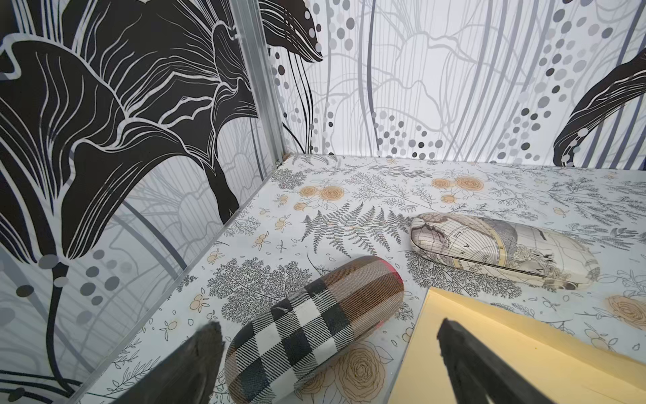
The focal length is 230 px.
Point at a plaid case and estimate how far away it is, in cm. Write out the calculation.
Location: (283, 347)
Opposite edges: (286, 298), (332, 357)
Size in the image = sqrt((332 - 286)^2 + (357 - 298)^2) = 75 px
Actual size ≈ 5.8 cm
Distance from the camera = focal length * actual size / size in the image = 230 * 5.8 / 75 = 17.8 cm
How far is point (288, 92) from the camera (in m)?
0.470
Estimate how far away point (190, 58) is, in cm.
31.6
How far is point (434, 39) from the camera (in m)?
0.356
